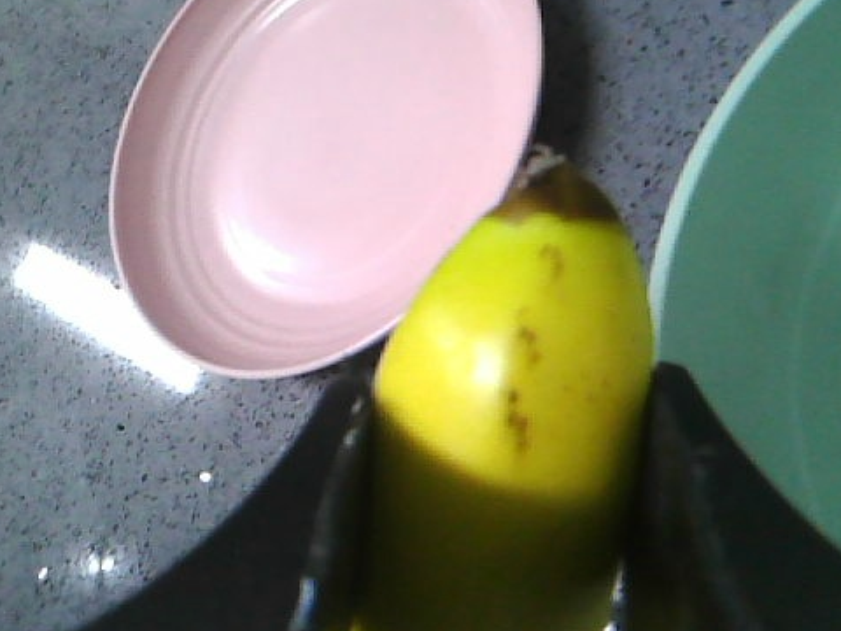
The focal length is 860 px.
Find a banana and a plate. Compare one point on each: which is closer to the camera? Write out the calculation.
Banana: at (510, 386), depth ≈ 9.3 cm
Plate: at (332, 111), depth ≈ 34.8 cm
Comparison: 9.3 < 34.8
Closer: banana
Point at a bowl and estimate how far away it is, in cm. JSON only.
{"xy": [838, 286], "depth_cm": 19.8}
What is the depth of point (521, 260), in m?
0.098
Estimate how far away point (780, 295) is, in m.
0.189
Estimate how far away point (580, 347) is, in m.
0.095
